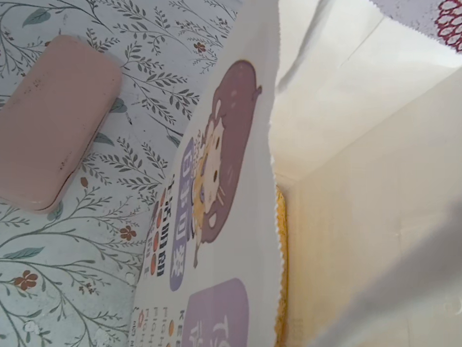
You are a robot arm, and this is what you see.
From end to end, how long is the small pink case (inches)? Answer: Approximately 6.4 inches
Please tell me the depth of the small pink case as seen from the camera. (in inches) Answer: Approximately 11.2 inches
